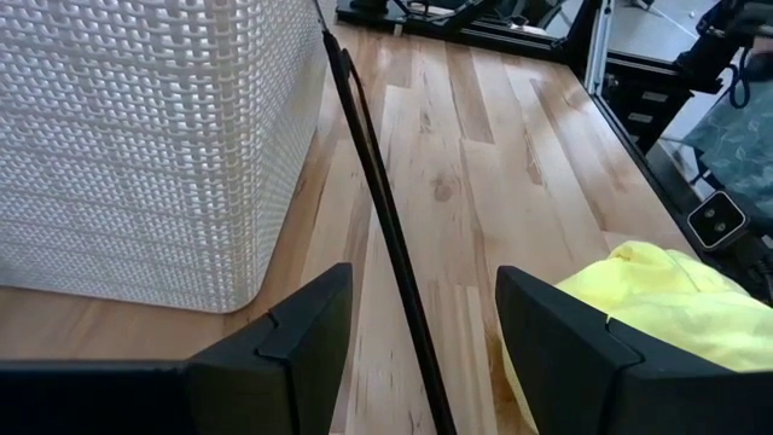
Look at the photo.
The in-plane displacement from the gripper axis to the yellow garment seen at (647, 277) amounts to 6.8 inches to the right and 3.0 inches down.
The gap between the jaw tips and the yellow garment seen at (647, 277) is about 9.4 inches.
